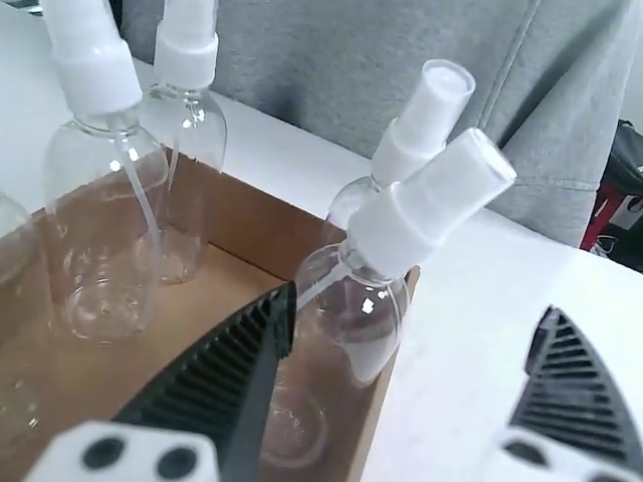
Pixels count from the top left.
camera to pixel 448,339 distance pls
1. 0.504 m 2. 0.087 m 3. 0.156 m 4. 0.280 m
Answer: 4. 0.280 m
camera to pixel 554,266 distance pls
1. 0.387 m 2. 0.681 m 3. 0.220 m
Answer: 1. 0.387 m
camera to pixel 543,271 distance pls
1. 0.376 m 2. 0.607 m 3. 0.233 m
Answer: 1. 0.376 m
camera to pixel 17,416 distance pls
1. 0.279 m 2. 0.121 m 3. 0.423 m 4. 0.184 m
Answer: 4. 0.184 m
